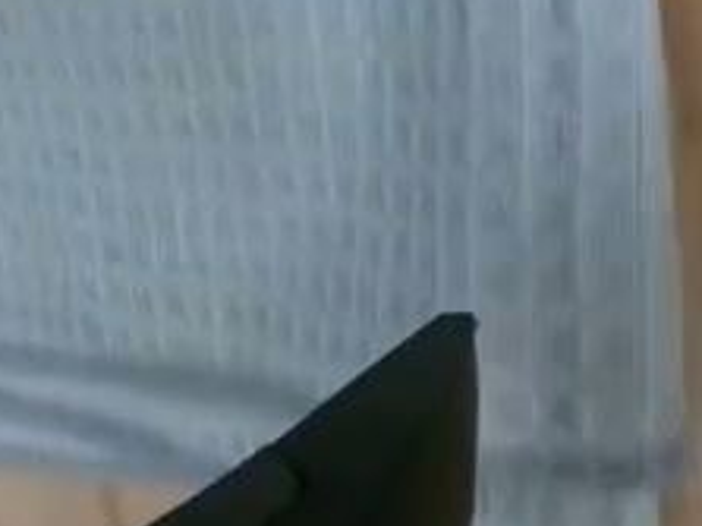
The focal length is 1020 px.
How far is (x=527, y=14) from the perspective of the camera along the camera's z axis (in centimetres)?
13.5

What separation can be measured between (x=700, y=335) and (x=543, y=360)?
0.024 metres

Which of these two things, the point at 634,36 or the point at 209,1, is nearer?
the point at 634,36

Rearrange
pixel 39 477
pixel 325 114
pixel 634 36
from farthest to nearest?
pixel 39 477
pixel 325 114
pixel 634 36

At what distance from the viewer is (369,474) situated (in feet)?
0.233

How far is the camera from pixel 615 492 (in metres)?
0.145

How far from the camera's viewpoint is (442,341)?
0.097 metres

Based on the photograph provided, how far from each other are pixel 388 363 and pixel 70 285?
0.131 meters

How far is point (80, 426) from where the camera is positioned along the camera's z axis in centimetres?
21.9

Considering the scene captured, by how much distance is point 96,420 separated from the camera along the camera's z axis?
215 mm

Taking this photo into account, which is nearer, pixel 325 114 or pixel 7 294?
pixel 325 114

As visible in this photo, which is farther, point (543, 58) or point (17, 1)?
point (17, 1)

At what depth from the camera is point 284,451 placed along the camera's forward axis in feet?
0.250

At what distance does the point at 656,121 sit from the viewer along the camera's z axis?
0.413 ft

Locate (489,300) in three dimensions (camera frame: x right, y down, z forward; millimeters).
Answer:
(21, 6, 150)

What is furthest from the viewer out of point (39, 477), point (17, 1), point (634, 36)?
point (39, 477)

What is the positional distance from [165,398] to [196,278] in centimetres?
2.6

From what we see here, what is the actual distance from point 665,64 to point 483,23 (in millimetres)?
27

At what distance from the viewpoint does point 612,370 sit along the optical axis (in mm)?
140

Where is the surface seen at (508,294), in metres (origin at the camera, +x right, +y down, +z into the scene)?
(0.023, 0.005, 0.148)

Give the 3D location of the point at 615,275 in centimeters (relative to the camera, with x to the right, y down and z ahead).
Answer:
(3.6, 0.2, 13.6)

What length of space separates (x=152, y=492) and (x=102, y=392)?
22mm
